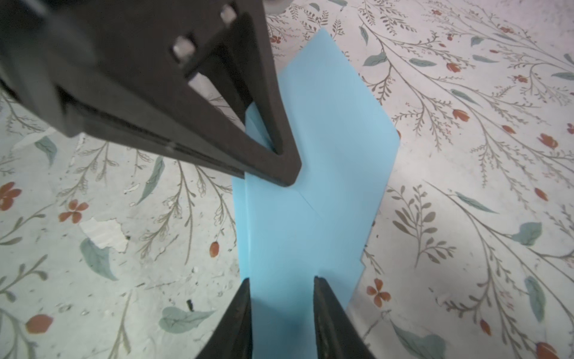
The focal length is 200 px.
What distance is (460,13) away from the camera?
0.964 ft

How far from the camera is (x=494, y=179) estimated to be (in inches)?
6.10

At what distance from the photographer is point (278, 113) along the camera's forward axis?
87mm

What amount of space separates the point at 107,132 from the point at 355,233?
0.126 metres

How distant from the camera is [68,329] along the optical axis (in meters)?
0.096

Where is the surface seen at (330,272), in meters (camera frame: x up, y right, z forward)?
(-0.051, 0.025, 0.111)

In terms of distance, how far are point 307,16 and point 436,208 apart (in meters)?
0.256

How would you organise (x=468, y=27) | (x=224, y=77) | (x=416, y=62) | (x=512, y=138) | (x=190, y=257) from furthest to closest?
1. (x=468, y=27)
2. (x=416, y=62)
3. (x=512, y=138)
4. (x=190, y=257)
5. (x=224, y=77)

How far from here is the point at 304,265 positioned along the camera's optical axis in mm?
107

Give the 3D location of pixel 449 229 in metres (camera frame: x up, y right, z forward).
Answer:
(-0.034, 0.109, 0.133)

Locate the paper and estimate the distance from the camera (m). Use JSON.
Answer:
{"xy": [335, 140], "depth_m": 0.140}

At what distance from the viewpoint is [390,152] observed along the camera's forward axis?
160 millimetres

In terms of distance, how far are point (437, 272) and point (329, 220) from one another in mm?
71

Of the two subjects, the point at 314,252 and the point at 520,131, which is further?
the point at 520,131

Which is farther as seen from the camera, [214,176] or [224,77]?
[214,176]

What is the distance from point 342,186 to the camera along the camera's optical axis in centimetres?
13.1

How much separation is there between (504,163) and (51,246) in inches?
12.52

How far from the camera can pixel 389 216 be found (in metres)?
0.135
